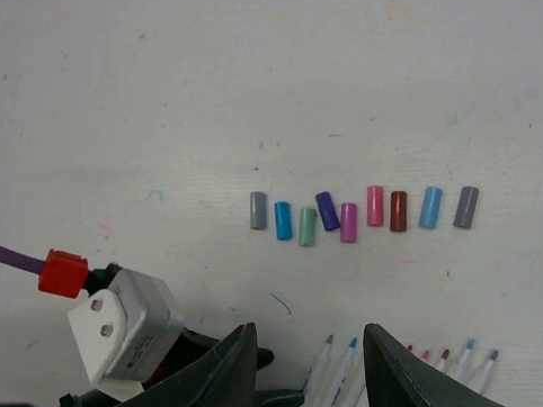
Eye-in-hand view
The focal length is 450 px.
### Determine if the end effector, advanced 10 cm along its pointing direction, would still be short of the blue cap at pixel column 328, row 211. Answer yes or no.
yes

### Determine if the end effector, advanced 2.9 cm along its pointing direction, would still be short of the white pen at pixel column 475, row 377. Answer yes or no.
yes

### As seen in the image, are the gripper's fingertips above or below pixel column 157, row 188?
below

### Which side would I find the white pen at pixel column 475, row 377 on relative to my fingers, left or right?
right

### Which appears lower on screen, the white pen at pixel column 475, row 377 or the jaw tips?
the white pen at pixel column 475, row 377

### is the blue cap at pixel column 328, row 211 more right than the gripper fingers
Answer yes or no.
yes

